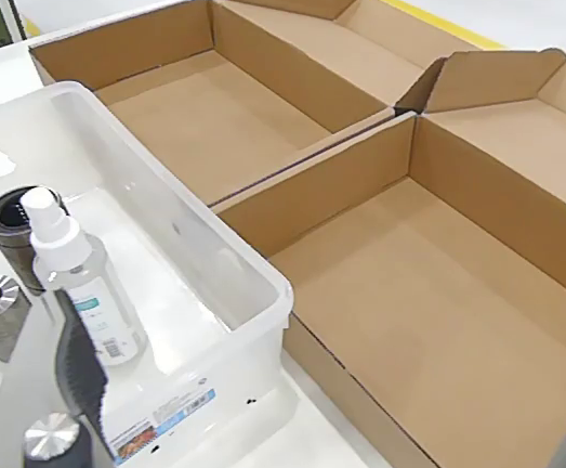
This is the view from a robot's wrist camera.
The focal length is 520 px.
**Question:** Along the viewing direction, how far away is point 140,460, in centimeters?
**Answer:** 28.7 cm.

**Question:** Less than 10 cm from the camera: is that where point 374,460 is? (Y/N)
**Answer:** N.

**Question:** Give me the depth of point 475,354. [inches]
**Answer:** 13.8 in.

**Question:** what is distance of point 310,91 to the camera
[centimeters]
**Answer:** 54.6 cm.

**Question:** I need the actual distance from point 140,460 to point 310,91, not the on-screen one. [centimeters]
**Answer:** 39.0 cm.

